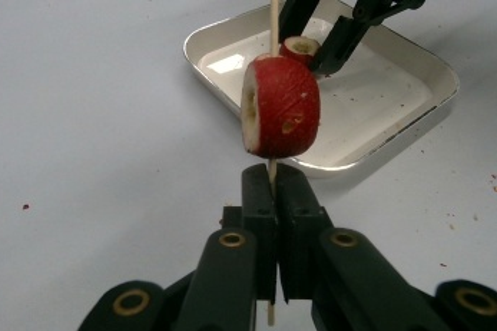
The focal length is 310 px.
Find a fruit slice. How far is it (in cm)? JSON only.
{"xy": [281, 92], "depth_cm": 7.1}
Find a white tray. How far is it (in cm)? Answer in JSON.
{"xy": [394, 82], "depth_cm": 22.6}
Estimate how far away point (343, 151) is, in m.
0.187
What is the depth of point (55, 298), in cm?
13.4
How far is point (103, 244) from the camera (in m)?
0.149
